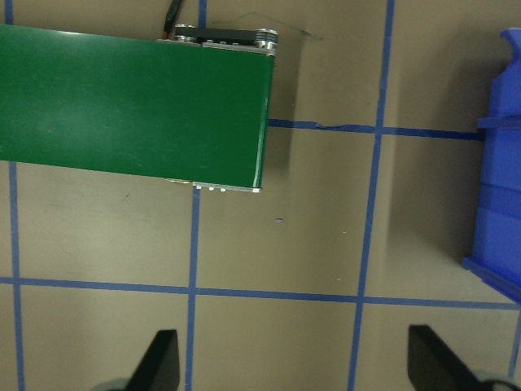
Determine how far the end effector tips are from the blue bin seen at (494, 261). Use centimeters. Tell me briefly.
The blue bin seen at (494, 261) is 41.8 centimetres away.
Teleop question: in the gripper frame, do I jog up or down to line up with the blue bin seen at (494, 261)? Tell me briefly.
It's down in the gripper's frame.
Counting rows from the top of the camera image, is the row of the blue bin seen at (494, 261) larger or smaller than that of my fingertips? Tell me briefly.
The row number is smaller for the blue bin seen at (494, 261).
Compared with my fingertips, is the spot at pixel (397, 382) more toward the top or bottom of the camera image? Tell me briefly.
The spot at pixel (397, 382) is closer to the bottom edge than the fingertips.
